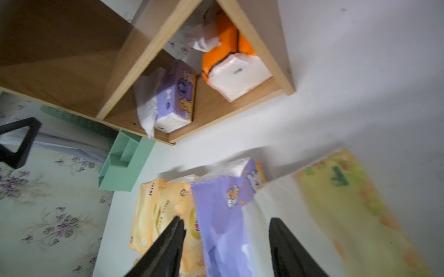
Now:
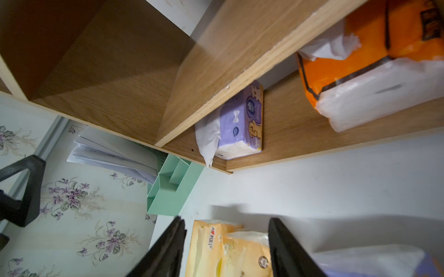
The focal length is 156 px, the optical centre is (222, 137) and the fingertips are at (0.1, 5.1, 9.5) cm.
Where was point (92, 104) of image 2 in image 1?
[28, 79]
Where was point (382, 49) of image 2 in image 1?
[229, 47]
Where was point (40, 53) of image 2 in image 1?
out of view
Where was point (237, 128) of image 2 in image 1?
[169, 103]
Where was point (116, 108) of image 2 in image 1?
[53, 84]
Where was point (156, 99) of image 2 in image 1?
[95, 78]
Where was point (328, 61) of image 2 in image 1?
[207, 53]
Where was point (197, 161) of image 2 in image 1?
[140, 134]
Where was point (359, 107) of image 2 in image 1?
[231, 83]
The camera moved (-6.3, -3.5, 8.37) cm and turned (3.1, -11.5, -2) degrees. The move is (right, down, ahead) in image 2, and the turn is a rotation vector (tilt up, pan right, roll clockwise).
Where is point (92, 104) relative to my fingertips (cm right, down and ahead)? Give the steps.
Same point in image 1: (28, 79)
Lens distortion: small, but non-square pixels can throw off triangulation
Depth by eye: about 20.8 cm
Right of the camera: about -17.4 cm
Down from the camera: about -4.2 cm
Offset = (right, down, depth) - fingertips = (-17.4, -4.2, 20.8) - (0.1, 5.1, 9.5) = (-17.5, -9.3, 11.3) cm
Is that point where the fingertips would close? no
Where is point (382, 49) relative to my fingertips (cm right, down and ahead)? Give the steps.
Same point in image 1: (229, 47)
Lens distortion: small
With the camera's turn undone = (229, 47) rotated by (-3.1, 11.5, 2) degrees = (263, 56)
Disparity in x = 263 - 382 = -119 px
Pixels from centre = 263 - 222 = 41 px
Depth = (focal length * move right - pixels from centre * move ahead) / disparity = (156 * (-6.3) - 41 * 8.37) / (-119) = (-982.8 - 343.17) / (-119) = -1325.97 / (-119) = 11.1 cm
Right of the camera: about 11.4 cm
Down from the camera: about -5.8 cm
Offset = (right, down, depth) - fingertips = (11.4, -5.8, 11.1) - (0.1, 5.1, 9.5) = (11.3, -10.9, 1.6) cm
Is that point where the fingertips would close? no
